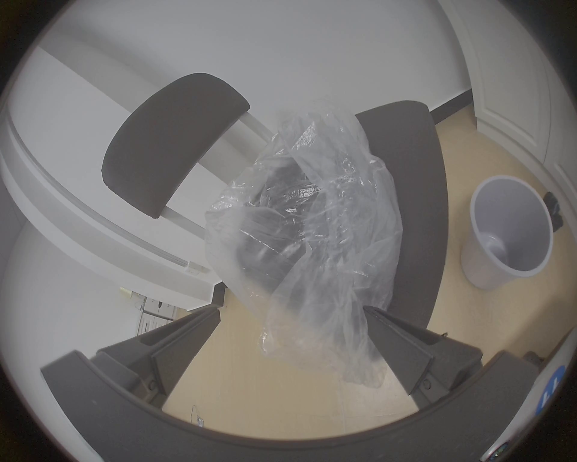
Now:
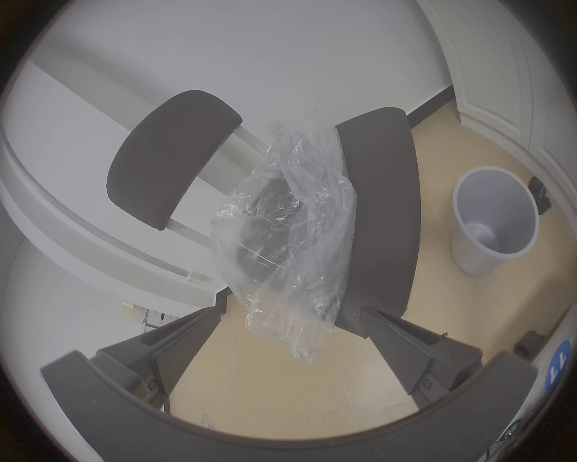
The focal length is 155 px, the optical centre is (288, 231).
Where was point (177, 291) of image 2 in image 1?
[175, 281]
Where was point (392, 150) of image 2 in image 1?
[415, 145]
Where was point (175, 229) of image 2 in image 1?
[171, 218]
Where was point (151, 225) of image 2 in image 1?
[145, 212]
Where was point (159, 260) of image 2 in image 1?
[158, 249]
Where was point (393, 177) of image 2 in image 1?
[417, 175]
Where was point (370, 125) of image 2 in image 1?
[389, 118]
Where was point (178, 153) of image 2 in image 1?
[178, 137]
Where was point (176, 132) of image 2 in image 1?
[178, 115]
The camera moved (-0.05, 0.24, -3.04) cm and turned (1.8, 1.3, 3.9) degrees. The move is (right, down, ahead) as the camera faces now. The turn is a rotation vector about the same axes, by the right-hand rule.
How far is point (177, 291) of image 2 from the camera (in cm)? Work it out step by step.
In image 1: (175, 281)
Lens distortion: too large to triangulate
Depth by eye: about 84.4 cm
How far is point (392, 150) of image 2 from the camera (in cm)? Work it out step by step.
In image 1: (415, 145)
Lens distortion: too large to triangulate
Depth by eye: about 18.1 cm
